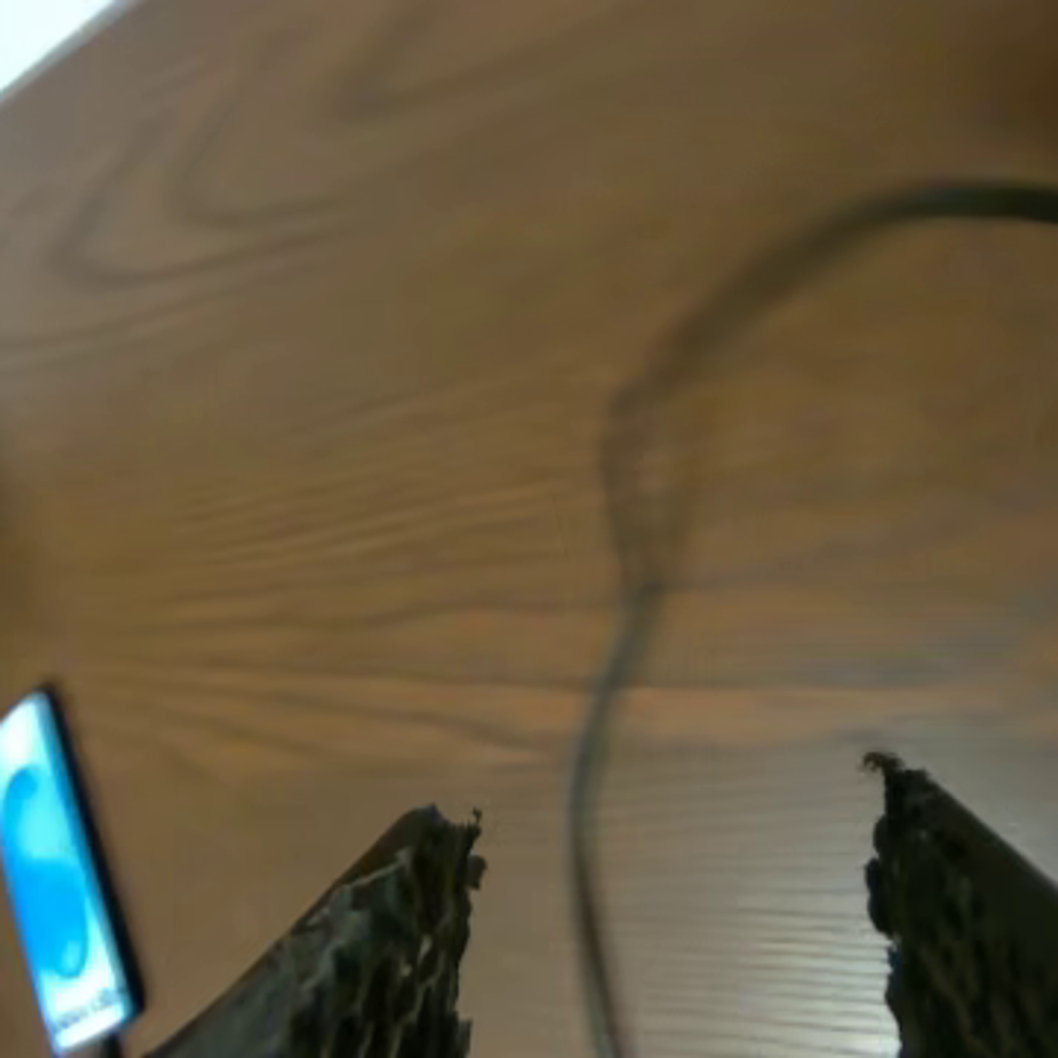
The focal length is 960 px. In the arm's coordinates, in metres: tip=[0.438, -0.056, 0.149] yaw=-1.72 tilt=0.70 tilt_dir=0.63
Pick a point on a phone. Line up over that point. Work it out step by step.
Phone: at (77, 953)
Where the gripper would land: (976, 691)
Gap right in the image ≈ -0.390 m
Gap up in the image ≈ -0.145 m
Image right, in the arm's axes = (cos(yaw), sin(yaw)) = (cos(-1.72), sin(-1.72)) = (-0.149, -0.989)
Image up, in the arm's axes = (-sin(yaw), cos(yaw)) = (0.989, -0.149)
Move = gap right × image right + gap up × image up = -0.390 × (-0.149, -0.989) + (-0.145) × (0.989, -0.149) = (-0.085, 0.407) m
Goal = tip + move = (0.438, -0.056) + (-0.085, 0.407) = (0.353, 0.351) m
Distance to move = √((-0.085)² + 0.407²) = 0.416 m
Lined up already (within 0.02 m)? 0.416 ≥ 0.02, so no
